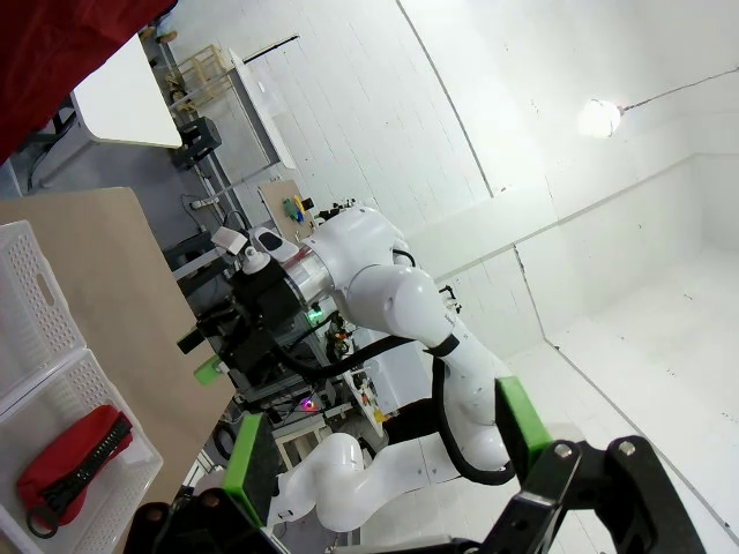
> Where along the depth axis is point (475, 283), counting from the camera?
The depth is 432.3 cm.
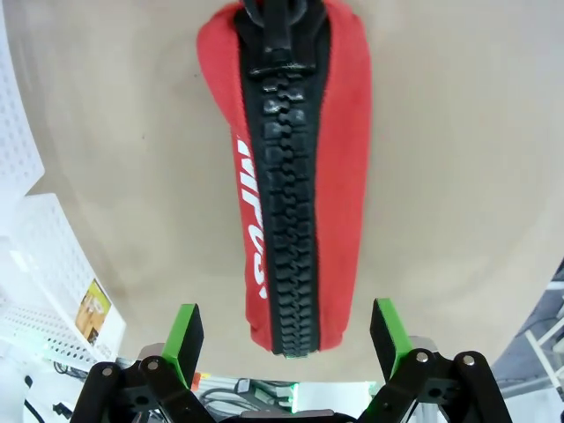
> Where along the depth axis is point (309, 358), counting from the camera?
The depth is 34.3 cm.
